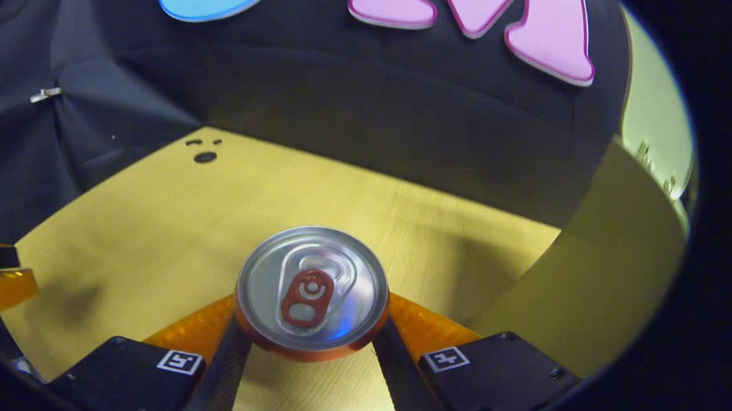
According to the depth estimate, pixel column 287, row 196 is four hundred forty-eight millimetres from the camera.
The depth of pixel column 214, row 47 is three hundred forty-six millimetres.
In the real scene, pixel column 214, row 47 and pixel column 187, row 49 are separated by seventy-nine millimetres, point to point.
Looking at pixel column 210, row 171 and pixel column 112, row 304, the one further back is pixel column 210, row 171.
